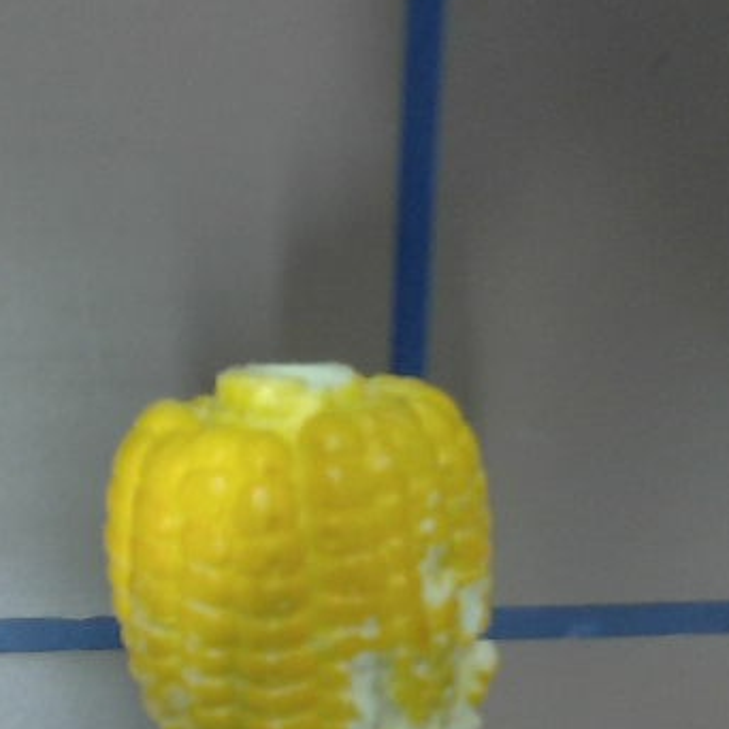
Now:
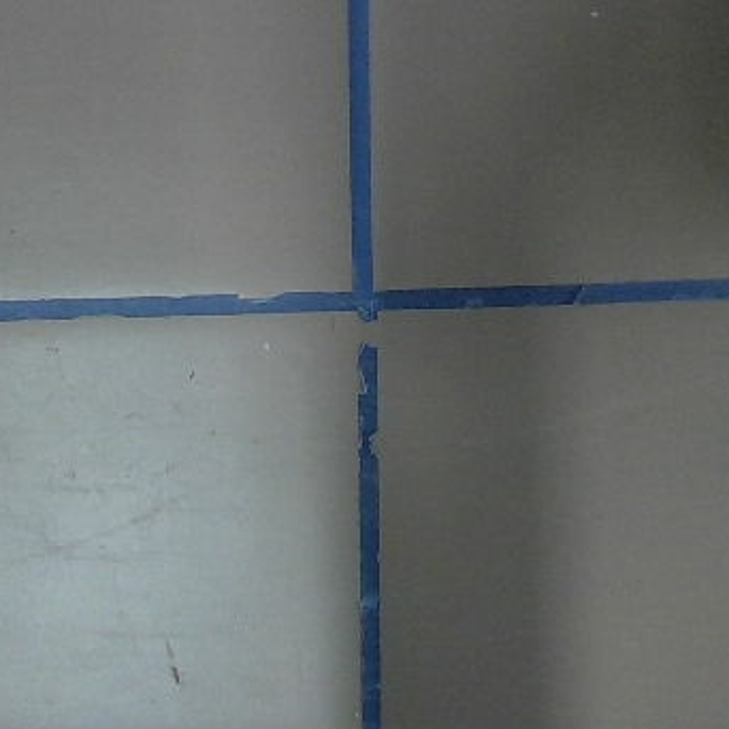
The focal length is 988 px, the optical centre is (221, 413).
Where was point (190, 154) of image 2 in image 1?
[102, 379]
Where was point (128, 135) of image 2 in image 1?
out of view
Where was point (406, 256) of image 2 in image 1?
hidden
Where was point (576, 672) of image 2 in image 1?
out of view
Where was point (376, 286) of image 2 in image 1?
hidden
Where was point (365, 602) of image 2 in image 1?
out of view
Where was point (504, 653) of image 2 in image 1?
out of view
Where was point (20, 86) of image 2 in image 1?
out of view
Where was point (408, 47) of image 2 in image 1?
[492, 206]
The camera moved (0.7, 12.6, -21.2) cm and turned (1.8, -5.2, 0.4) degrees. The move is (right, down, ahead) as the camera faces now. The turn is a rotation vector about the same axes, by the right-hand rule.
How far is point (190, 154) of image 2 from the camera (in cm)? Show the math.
In image 1: (102, 379)
Lens distortion: small
Corrected for the turn = (102, 379) rotated by (-1.8, 5.2, -0.4) degrees = (192, 411)
Disparity in y = 411 − 154 = 257 px
Pixels from centre = 411 − 413 = -2 px
Depth = (focal length × move down − pixels from centre × move ahead) ÷ disparity = (988 × 12.6 − (-2) × (-21.2)) ÷ 257 = (12448.8 − 42.4) ÷ 257 = 12406.4 ÷ 257 = 48.3 cm
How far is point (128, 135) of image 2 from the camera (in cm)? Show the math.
In image 1: out of view, so can't triangulate
Estimated depth ≈ 48.4 cm
